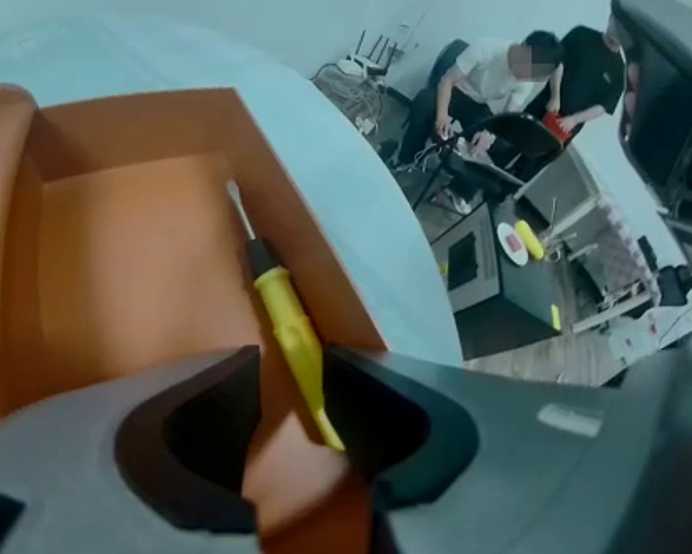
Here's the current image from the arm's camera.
> What's the camera's distance to the spot at [179, 278]? Report lengths in millimeters. Reply in plain English.
Along the camera's viewing axis, the spot at [179, 278] is 118 mm out.
> Am I right that the spot at [84, 337] is closer to the camera than the spot at [116, 54], or not? (Y/N)
Y
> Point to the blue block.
This photo doesn't show any blue block.
> Point to the orange box, then give the depth in millimeters.
[111, 271], 98 mm
